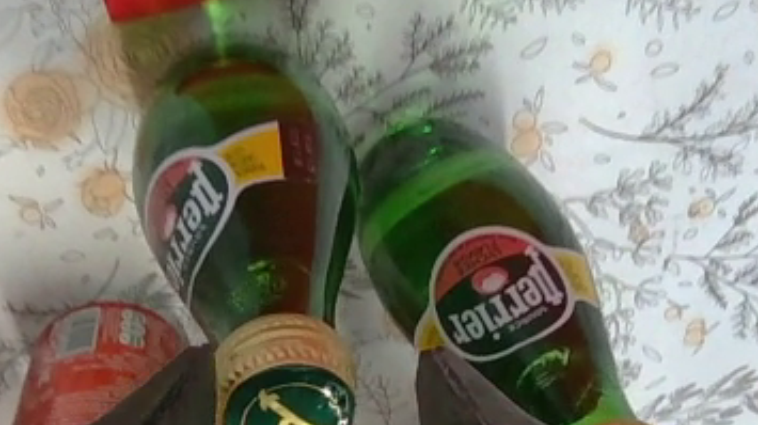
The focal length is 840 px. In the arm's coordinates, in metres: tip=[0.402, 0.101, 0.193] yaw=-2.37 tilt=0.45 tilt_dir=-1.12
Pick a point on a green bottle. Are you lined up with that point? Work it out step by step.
Green bottle: at (248, 203)
Spot straight below the gripper: (307, 318)
Offset right in the image ≈ -0.008 m
Offset up in the image ≈ 0.005 m
Image right, in the arm's axes = (cos(yaw), sin(yaw)) = (cos(-2.37), sin(-2.37)) = (-0.717, -0.697)
Image up, in the arm's axes = (-sin(yaw), cos(yaw)) = (0.697, -0.717)
Move = offset right · image right + offset up · image up = -0.008 · (-0.717, -0.697) + 0.005 · (0.697, -0.717) = (0.009, 0.002) m
Goal = tip + move = (0.402, 0.101) + (0.009, 0.002) = (0.411, 0.103) m
Distance to move = √(0.009² + 0.002²) = 0.009 m
Lined up (within 0.02 m)? 0.009 < 0.02, so yes
